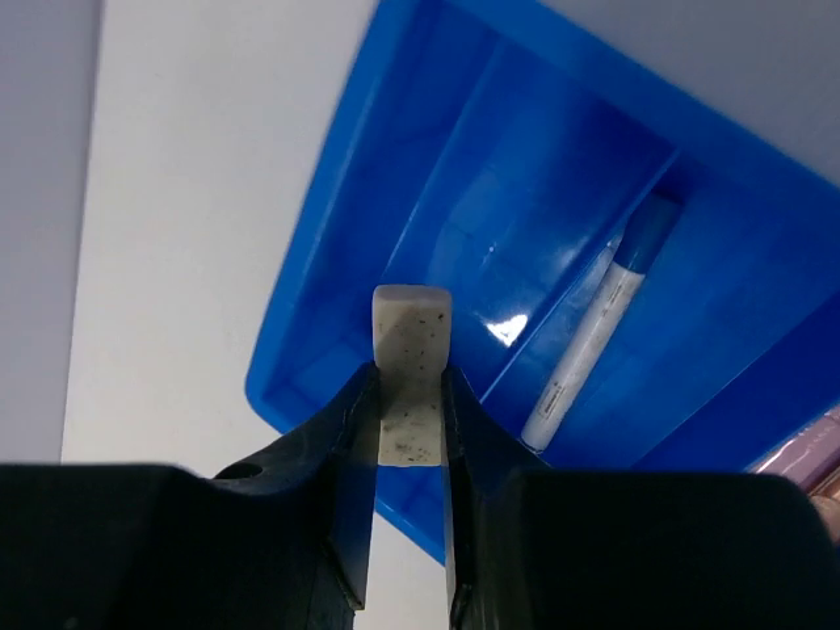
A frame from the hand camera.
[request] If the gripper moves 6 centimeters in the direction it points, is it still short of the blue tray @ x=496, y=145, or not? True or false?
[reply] true
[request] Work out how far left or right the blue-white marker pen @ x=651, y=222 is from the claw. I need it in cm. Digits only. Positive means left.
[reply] -9.1
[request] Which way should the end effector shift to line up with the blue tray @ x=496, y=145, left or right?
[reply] right
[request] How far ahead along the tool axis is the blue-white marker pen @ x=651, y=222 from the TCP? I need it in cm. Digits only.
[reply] 7.5
